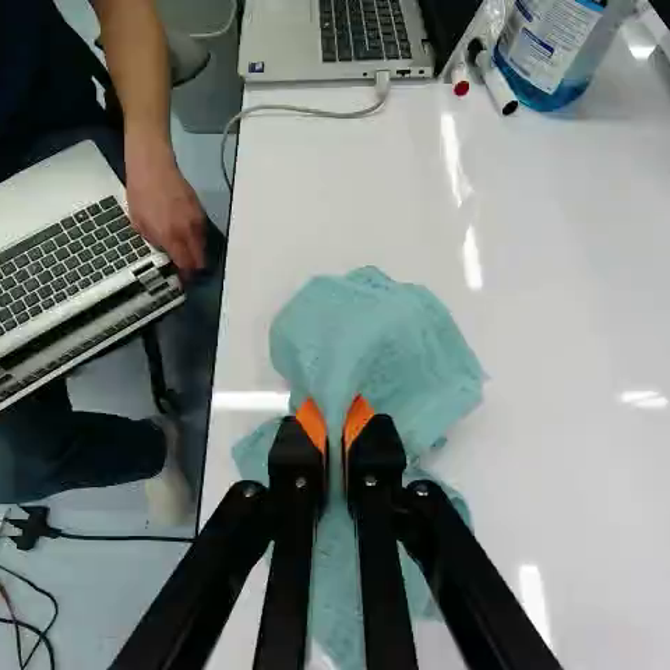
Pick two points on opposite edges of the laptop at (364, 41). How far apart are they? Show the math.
True size ≈ 24.9 cm
Edges: (242, 41), (459, 41)
Size in pixels = 459 − 242 = 217 px
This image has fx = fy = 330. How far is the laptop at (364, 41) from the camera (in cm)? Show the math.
Distance = focal length × true size / size in pixels = 330 × 24.9 / 217 = 37.9 cm
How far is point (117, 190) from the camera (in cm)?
47.1
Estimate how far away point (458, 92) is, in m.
0.37
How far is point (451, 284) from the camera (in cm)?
28.7
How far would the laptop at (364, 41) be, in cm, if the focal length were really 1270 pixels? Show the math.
Distance = focal length × true size / size in pixels = 1270 × 24.9 / 217 = 145.7 cm
